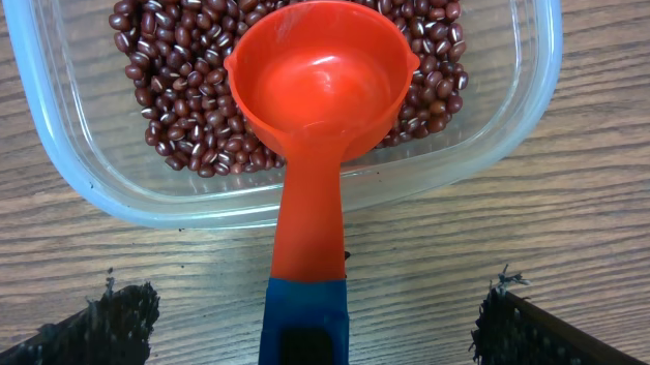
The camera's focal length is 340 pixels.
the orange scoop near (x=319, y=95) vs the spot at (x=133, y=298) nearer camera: spot at (x=133, y=298)
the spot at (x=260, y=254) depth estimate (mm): 177
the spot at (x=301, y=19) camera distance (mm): 124
